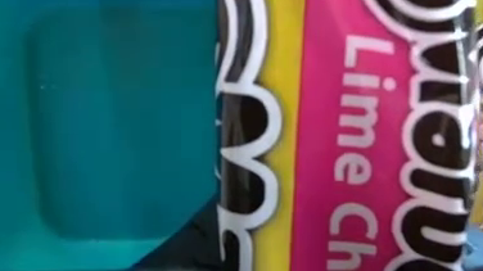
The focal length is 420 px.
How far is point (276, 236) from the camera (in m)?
0.061
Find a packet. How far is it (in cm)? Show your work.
Position in the image: (347, 93)
Opposite edges: (222, 114), (474, 114)
Size in the image = 474 - 222 = 252 px
Actual size ≈ 3.6 cm
Depth = focal length * actual size / size in the image = 420 * 3.6 / 252 = 6.0 cm
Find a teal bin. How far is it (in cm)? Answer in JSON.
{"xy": [62, 141], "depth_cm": 17.8}
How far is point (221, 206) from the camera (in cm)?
6.3
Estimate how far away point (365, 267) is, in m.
0.062
